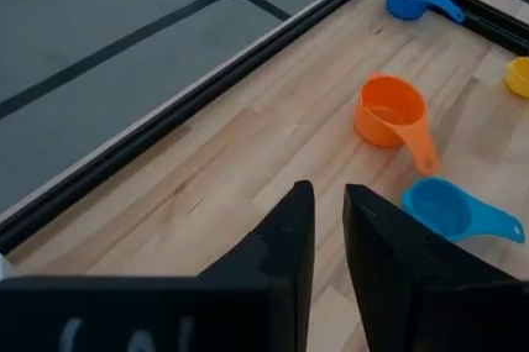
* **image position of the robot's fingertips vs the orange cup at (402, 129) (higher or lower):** Lower
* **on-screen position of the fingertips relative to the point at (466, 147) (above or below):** Below
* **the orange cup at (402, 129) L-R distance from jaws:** Right by 4.4 in
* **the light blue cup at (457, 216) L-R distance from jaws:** Right by 6.4 in
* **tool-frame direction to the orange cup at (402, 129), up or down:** Down
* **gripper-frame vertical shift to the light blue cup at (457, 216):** Down by 6.9 in
